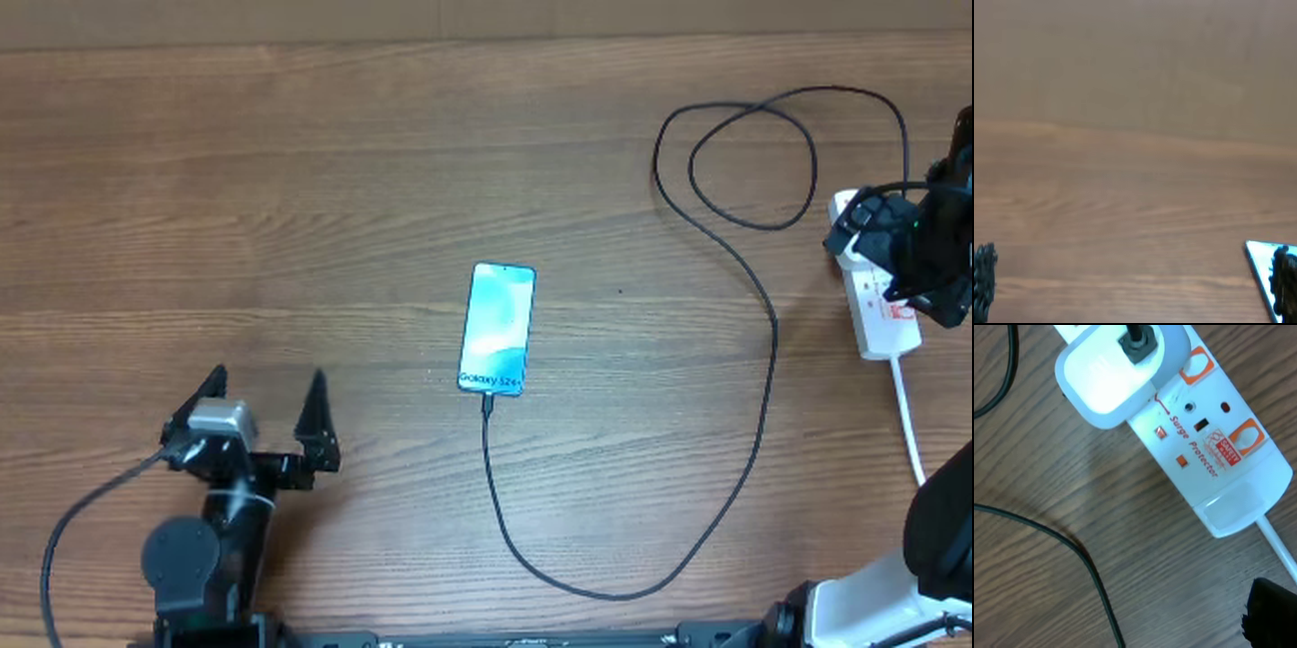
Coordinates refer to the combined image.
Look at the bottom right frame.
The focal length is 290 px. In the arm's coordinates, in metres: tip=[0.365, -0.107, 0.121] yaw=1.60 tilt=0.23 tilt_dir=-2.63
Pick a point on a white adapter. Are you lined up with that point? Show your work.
White adapter: at (1111, 374)
Going straight down, the gripper lands at: (1128, 492)
Offset right in the image ~ -0.008 m
Offset up in the image ~ 0.077 m
Image right, in the arm's axes = (cos(yaw), sin(yaw)) = (cos(1.60), sin(1.60)) = (-0.029, 1.000)
Image up, in the arm's axes = (-sin(yaw), cos(yaw)) = (-1.000, -0.029)
Move = offset right * image right + offset up * image up = -0.008 * (-0.029, 1.000) + 0.077 * (-1.000, -0.029) = (-0.077, -0.010) m
Target = tip + move = (0.365, -0.107) + (-0.077, -0.010) = (0.288, -0.117) m
Distance to move = sqrt((-0.077)**2 + (-0.010)**2) = 0.078 m
Lined up (within 0.02 m)? 0.078 >= 0.02, so no
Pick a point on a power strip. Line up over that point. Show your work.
Power strip: at (1210, 459)
Going straight down, the gripper lands at: (1128, 492)
Offset right in the image ~ 0.053 m
Offset up in the image ~ 0.029 m
Image right, in the arm's axes = (cos(yaw), sin(yaw)) = (cos(1.60), sin(1.60)) = (-0.029, 1.000)
Image up, in the arm's axes = (-sin(yaw), cos(yaw)) = (-1.000, -0.029)
Move = offset right * image right + offset up * image up = 0.053 * (-0.029, 1.000) + 0.029 * (-1.000, -0.029) = (-0.031, 0.052) m
Target = tip + move = (0.365, -0.107) + (-0.031, 0.052) = (0.334, -0.055) m
Distance to move = sqrt((-0.031)**2 + 0.052**2) = 0.061 m
Lined up before moving (within 0.02 m)? 0.061 >= 0.02, so no
